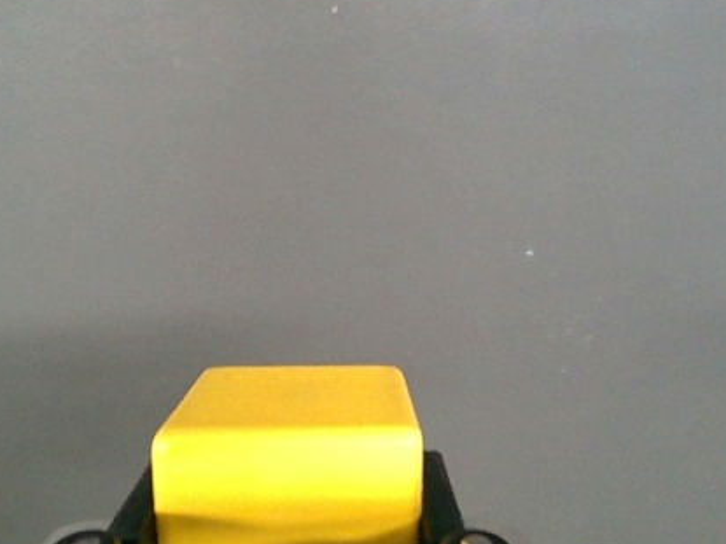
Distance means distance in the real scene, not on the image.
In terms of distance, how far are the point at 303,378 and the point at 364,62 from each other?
386 mm

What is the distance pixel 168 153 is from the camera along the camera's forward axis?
507mm

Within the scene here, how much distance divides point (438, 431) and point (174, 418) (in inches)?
18.39

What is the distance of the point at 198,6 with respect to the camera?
0.482m

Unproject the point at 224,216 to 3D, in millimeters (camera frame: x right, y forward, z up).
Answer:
(-108, 520, 44)

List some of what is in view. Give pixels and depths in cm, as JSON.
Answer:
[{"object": "block", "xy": [286, 481], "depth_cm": 11.9}]

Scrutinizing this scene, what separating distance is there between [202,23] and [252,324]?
233mm

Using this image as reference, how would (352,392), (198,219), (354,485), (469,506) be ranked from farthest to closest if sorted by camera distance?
1. (469,506)
2. (198,219)
3. (352,392)
4. (354,485)

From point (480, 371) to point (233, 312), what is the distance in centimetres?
20.5

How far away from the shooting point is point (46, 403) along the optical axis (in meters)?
0.554

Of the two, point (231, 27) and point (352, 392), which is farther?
point (231, 27)

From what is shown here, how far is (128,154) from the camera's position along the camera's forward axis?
1.662 feet

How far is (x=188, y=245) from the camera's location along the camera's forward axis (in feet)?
1.722

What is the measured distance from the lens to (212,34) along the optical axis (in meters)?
0.487

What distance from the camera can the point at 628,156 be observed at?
51.8 centimetres

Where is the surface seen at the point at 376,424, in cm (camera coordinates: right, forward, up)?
(0.2, 12.4, -2.8)

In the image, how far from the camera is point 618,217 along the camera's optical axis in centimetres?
53.0

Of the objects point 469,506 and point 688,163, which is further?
point 469,506
